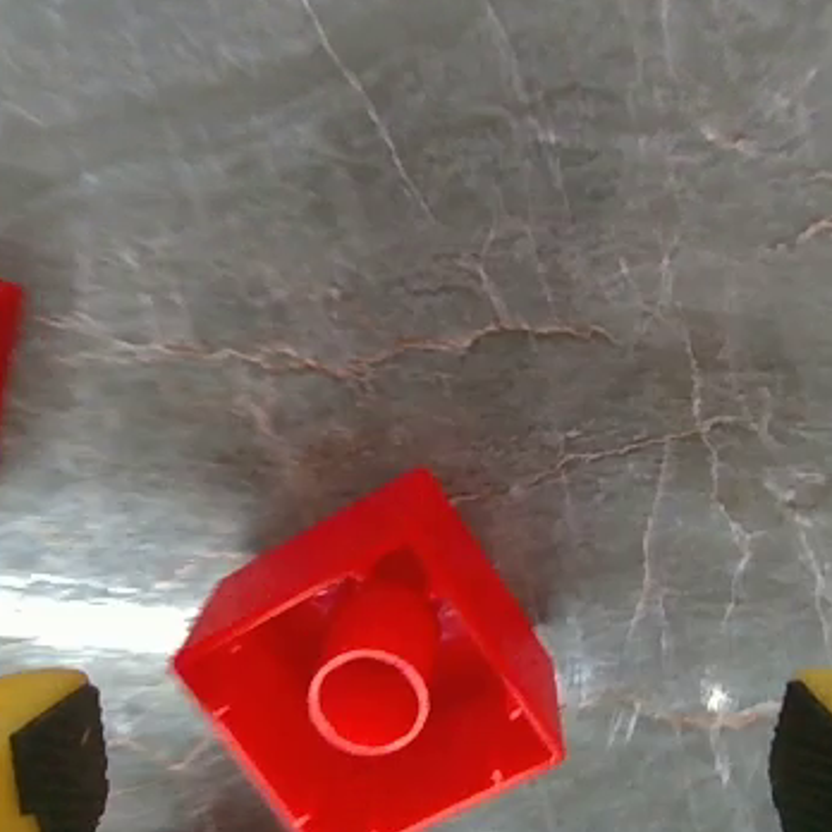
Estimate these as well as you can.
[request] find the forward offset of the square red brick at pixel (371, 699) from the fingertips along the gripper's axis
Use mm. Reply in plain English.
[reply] To be level with the square red brick at pixel (371, 699), the gripper must still advance 8 millimeters.
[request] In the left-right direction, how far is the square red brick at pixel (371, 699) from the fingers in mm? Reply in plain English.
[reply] Lining my fingers up with the square red brick at pixel (371, 699) takes a sideways move of 7 millimeters to the left.
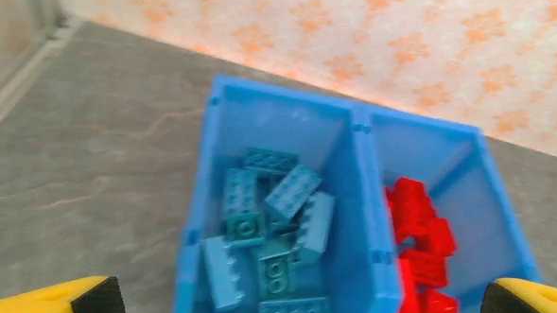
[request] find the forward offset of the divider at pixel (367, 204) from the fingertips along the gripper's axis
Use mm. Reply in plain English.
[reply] To be level with the divider at pixel (367, 204), the gripper must still advance 200 millimeters.
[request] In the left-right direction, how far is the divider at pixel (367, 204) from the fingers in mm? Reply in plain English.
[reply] Lining my fingers up with the divider at pixel (367, 204) takes a sideways move of 55 millimeters to the right.
